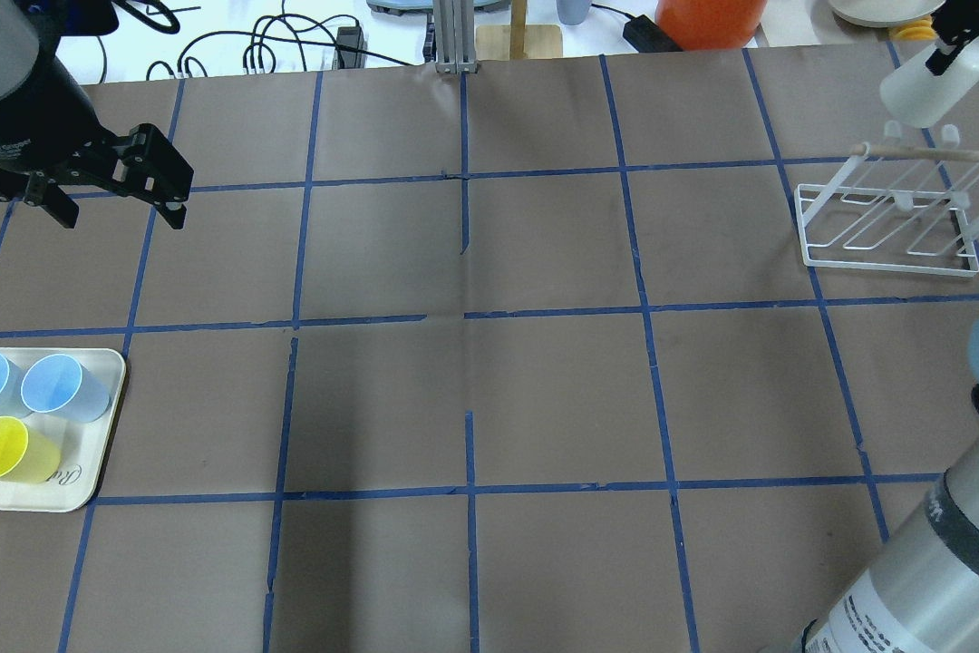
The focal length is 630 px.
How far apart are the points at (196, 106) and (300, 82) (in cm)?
18.1
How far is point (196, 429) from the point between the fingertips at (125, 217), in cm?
38.8
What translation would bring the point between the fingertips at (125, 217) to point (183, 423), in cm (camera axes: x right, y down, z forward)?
-8.4, 22.0, 31.0
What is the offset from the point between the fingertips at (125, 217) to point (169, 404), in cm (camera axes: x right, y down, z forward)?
-11.0, 19.7, 32.8
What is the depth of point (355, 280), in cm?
91.6
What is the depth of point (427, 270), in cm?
91.5
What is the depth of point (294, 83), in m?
1.088
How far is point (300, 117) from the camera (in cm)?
104.7
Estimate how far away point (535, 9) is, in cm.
122.3
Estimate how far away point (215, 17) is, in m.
1.281
